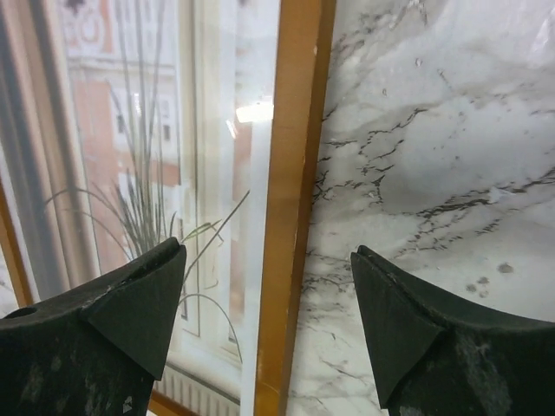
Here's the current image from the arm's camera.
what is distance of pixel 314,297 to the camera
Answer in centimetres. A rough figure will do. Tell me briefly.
About 22 centimetres.

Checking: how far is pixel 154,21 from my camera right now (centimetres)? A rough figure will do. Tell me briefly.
About 20 centimetres from the camera.

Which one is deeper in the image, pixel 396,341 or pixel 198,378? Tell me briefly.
Pixel 198,378.

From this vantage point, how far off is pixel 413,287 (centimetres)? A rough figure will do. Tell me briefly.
Around 9 centimetres.

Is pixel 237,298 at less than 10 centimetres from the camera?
nope

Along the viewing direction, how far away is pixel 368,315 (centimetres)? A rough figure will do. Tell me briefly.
Looks like 12 centimetres.

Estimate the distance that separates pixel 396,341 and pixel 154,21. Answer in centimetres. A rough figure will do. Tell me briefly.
Roughly 21 centimetres in a straight line.

